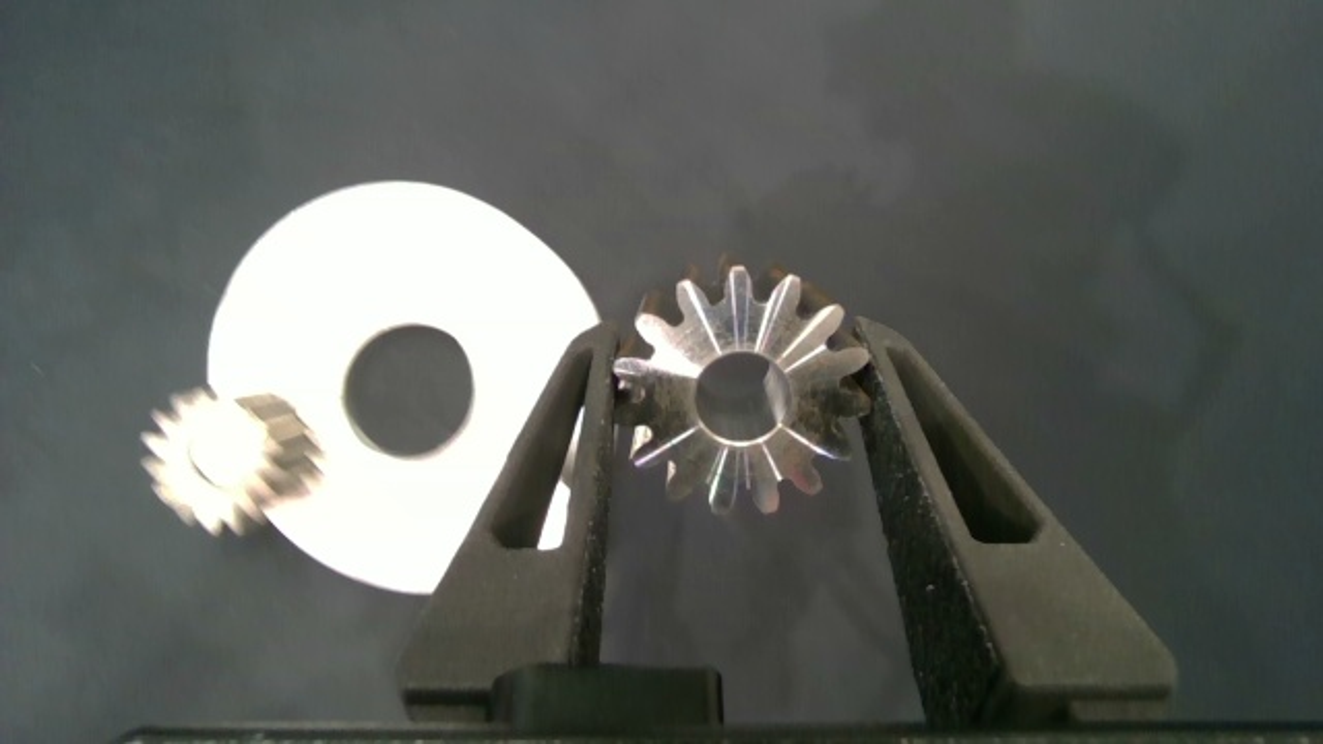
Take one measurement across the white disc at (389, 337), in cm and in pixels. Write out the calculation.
Actual span ≈ 13.4 cm
Endpoints: (276, 525), (475, 198)
Span in pixels = √((475 − 276)² + (525 − 198)²) = 383 px
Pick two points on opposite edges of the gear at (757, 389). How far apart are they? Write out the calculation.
Actual span ≈ 3.6 cm
Endpoints: (629, 389), (856, 389)
Span in pixels = 856 − 629 = 227 px
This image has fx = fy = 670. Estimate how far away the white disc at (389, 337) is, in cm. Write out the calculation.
Depth = focal length × actual span / span in pixels = 670 × 13.4 / 383 = 23.4 cm
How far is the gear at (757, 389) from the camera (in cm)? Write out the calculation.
Depth = focal length × actual span / span in pixels = 670 × 3.6 / 227 = 10.6 cm
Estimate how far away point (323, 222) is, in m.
0.227
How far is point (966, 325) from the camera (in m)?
0.229
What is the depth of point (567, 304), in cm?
22.7
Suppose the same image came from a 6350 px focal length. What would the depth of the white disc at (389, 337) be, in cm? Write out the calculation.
Depth = focal length × actual span / span in pixels = 6350 × 13.4 / 383 = 222.2 cm
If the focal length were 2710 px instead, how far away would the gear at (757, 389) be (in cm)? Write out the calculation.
Depth = focal length × actual span / span in pixels = 2710 × 3.6 / 227 = 43.0 cm
